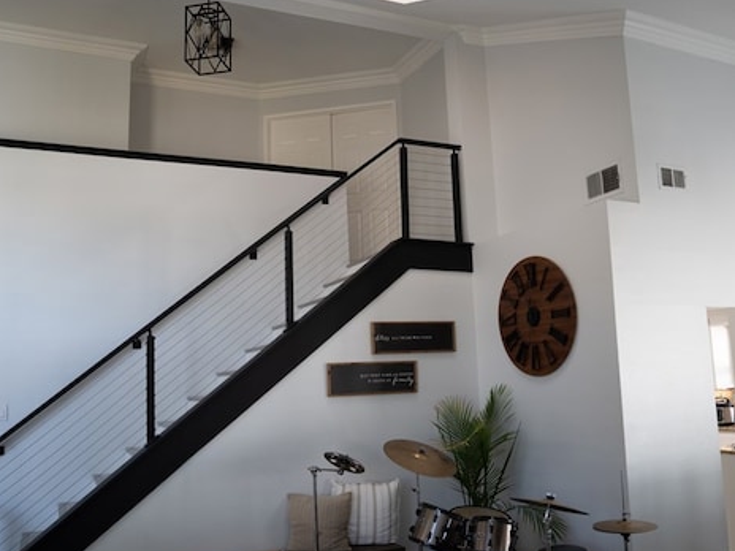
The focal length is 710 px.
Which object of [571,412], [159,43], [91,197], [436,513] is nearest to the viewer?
[436,513]

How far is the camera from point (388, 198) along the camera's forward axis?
7.87 m

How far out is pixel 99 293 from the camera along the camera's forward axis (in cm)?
616

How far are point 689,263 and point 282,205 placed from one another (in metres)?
3.66

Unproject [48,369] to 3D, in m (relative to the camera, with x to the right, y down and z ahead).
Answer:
(-2.63, 0.78, 5.91)

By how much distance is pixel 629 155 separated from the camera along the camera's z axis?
538 centimetres

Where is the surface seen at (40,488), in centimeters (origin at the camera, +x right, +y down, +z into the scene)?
(-261, 170, 574)

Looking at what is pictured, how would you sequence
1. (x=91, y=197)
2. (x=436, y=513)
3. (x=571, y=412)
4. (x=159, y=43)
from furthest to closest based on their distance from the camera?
(x=159, y=43) > (x=91, y=197) > (x=571, y=412) > (x=436, y=513)

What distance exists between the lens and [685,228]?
544 cm

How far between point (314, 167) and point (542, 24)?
3.33m

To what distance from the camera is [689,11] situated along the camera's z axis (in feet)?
17.9

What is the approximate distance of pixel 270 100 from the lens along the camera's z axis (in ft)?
28.2

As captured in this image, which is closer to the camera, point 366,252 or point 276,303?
point 276,303

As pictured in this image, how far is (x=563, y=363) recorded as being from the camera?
210 inches

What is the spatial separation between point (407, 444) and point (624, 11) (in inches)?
146

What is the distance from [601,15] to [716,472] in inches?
142

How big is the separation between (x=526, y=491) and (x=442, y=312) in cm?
160

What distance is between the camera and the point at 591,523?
500cm

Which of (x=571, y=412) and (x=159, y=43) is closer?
(x=571, y=412)

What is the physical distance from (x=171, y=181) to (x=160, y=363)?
1640 millimetres

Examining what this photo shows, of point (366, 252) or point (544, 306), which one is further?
point (366, 252)

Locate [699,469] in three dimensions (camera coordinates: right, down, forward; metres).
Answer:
(2.39, 1.40, 5.10)

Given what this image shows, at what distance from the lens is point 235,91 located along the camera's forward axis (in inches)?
334
